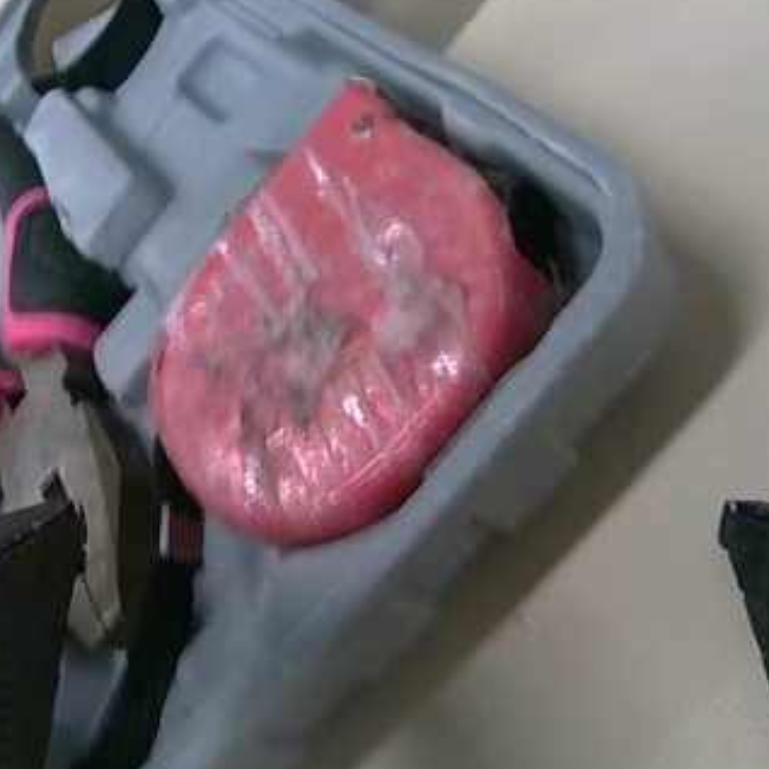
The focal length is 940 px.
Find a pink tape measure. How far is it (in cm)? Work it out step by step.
Position in the image: (334, 363)
Edge pixels: (200, 501), (475, 170)
Span in pixels = sqrt((475 - 200)^2 + (501 - 170)^2) = 430 px
True span ≈ 5.7 cm
Depth = focal length * true span / span in pixels = 940 * 5.7 / 430 = 12.5 cm
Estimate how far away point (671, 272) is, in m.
0.108
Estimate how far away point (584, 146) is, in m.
0.111
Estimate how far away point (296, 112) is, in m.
0.161
